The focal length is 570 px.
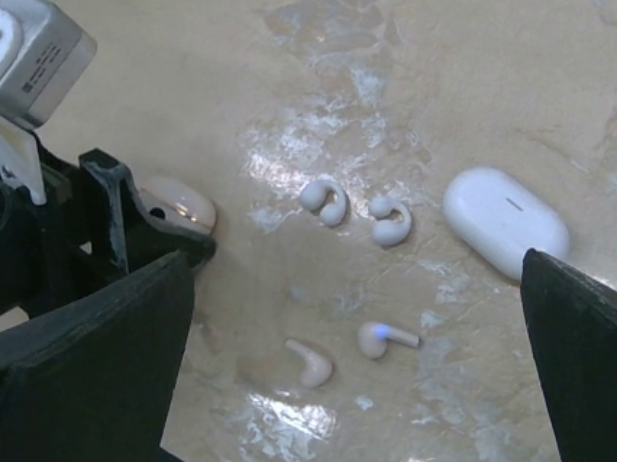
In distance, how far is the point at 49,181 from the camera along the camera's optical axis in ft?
0.754

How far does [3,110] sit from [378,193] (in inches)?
7.33

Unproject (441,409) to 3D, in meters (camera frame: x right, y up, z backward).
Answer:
(0.066, -0.088, -0.283)

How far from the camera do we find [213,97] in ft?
1.231

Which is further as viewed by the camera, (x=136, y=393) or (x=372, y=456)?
(x=372, y=456)

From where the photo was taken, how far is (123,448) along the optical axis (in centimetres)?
11.1

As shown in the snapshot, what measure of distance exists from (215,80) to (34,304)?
183 mm

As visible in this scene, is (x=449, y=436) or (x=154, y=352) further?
(x=449, y=436)

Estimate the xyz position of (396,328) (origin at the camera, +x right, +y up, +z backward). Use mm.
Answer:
(45, -50, -294)

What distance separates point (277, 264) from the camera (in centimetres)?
33.2

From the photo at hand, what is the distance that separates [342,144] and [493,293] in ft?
0.398

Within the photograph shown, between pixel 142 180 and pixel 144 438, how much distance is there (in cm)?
27.9

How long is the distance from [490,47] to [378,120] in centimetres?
7.7

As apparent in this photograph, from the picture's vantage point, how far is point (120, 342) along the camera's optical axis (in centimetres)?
10.8

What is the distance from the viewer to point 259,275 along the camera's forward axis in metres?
0.334

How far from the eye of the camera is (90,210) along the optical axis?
253 mm

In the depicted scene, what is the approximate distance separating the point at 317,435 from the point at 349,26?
240 millimetres

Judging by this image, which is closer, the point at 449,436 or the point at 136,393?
the point at 136,393

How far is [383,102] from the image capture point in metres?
0.331

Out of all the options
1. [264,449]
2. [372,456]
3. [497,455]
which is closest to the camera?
[497,455]

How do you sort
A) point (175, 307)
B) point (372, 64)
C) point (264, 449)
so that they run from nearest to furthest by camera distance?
point (175, 307) → point (264, 449) → point (372, 64)

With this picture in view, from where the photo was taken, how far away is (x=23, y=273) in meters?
0.247

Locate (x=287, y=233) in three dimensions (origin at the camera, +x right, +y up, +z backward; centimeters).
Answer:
(-1.2, -0.1, -33.4)
